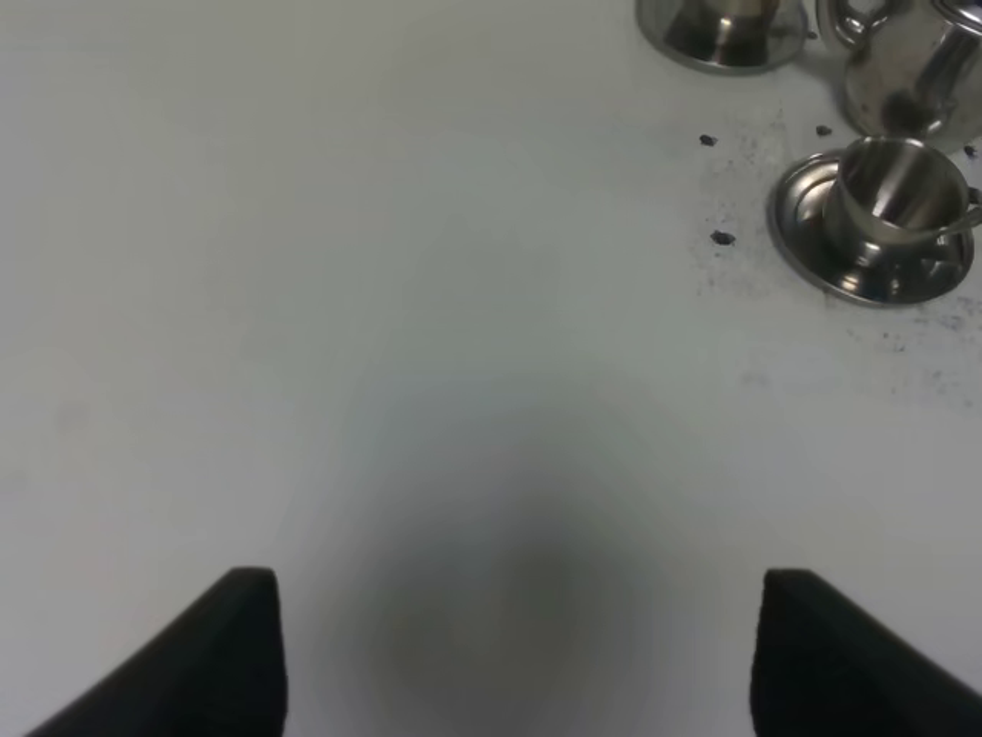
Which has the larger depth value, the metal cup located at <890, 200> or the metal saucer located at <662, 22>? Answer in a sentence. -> The metal saucer lies farther out.
